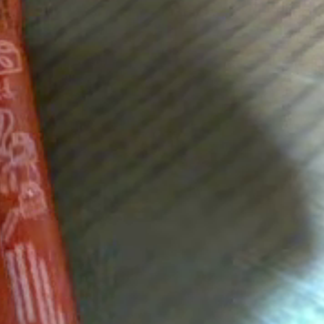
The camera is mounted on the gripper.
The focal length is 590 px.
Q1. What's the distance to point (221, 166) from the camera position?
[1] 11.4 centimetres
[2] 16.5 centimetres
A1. [1] 11.4 centimetres

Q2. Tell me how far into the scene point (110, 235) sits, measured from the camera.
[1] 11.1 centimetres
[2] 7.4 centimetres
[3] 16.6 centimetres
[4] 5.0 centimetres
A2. [1] 11.1 centimetres

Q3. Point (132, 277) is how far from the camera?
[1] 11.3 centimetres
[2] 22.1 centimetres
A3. [1] 11.3 centimetres

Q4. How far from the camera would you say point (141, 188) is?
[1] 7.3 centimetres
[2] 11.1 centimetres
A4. [2] 11.1 centimetres

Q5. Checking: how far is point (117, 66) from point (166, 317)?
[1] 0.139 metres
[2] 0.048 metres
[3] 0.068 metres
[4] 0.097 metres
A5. [2] 0.048 metres

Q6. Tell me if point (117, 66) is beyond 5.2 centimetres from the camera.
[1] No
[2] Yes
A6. [2] Yes

